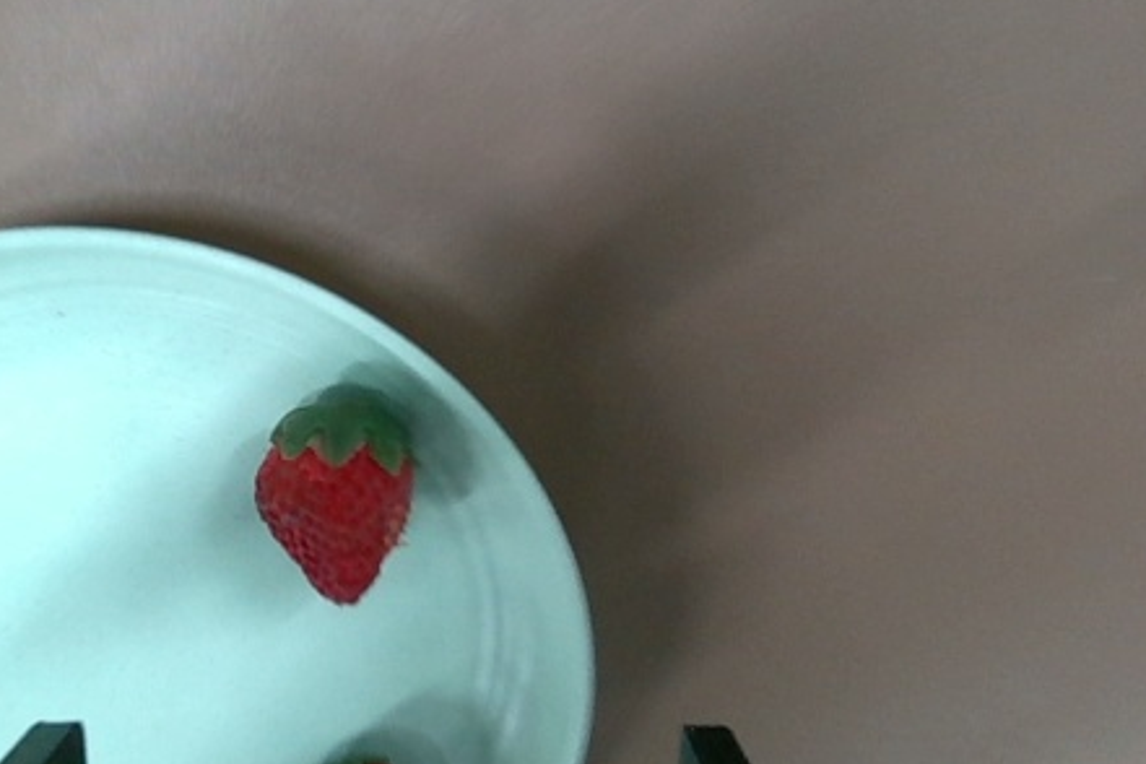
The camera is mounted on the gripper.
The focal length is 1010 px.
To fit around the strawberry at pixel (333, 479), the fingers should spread three centimetres.
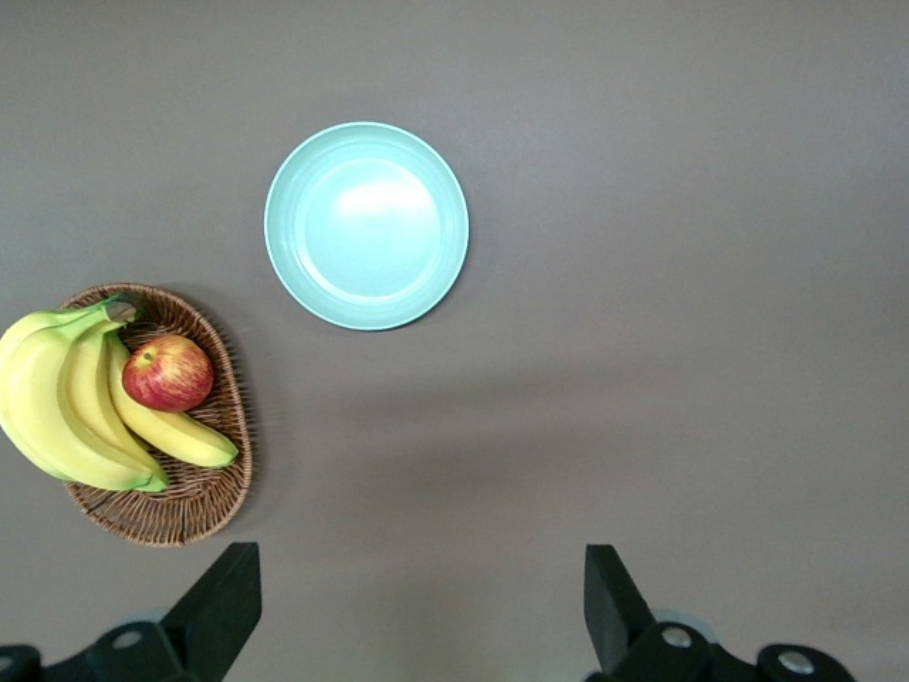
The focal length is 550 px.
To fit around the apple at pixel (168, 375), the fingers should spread seven centimetres.
